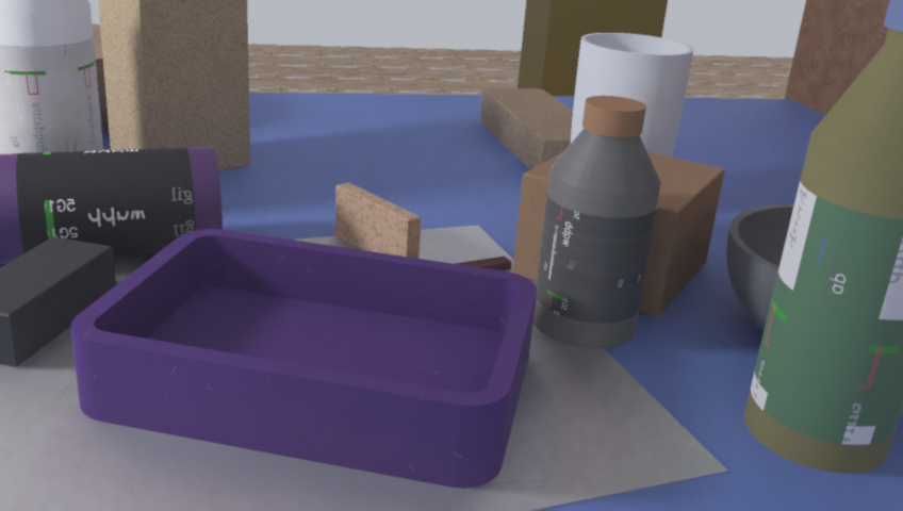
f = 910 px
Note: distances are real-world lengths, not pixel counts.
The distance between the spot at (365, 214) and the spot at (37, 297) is 0.197m.
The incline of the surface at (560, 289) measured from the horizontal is 90°.
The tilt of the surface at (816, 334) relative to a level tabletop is 90°.
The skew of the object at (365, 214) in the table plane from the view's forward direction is 44°.
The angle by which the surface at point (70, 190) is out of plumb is 37°.
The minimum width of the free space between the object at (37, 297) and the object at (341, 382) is 0.038m.
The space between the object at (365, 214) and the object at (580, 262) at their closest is 0.079m.
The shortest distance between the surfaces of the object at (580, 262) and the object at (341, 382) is 0.020m.
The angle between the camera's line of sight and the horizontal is 24°.
